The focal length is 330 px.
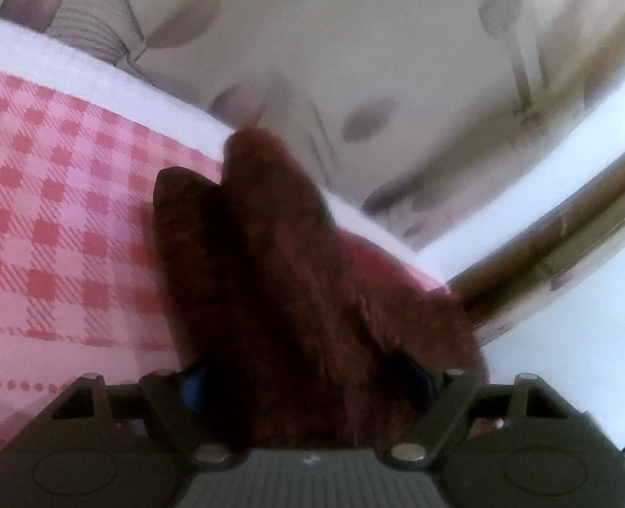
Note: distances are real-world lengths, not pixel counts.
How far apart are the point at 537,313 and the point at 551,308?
0.127m

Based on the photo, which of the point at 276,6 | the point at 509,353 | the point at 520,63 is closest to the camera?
the point at 276,6

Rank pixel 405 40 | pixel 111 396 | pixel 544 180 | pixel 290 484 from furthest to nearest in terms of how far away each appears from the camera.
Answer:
1. pixel 544 180
2. pixel 405 40
3. pixel 111 396
4. pixel 290 484

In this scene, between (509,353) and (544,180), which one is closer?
(544,180)

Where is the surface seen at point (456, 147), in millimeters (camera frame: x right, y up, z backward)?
(224, 169, -460)

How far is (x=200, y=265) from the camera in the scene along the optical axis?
0.135m

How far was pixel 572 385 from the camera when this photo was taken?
1.271 meters

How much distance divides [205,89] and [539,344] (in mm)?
1967

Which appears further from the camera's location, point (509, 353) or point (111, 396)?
point (509, 353)

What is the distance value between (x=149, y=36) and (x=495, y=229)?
2.830 feet

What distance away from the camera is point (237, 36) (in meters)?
0.232

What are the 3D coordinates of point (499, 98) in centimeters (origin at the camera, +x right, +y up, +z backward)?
(27.5, 23.4, -38.8)

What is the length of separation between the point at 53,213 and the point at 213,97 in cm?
21.1

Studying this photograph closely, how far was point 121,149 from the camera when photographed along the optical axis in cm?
17.9

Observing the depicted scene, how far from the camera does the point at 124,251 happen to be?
143 mm

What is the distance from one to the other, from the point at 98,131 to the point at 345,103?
26.7 cm

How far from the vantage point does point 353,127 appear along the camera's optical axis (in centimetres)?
38.3

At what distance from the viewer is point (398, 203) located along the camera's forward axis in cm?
52.8

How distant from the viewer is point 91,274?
0.398 feet

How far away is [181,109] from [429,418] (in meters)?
0.307

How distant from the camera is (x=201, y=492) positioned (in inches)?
1.77

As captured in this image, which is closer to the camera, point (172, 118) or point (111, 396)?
point (111, 396)

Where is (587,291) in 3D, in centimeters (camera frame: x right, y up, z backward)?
(158.0, -18.8, -138.0)
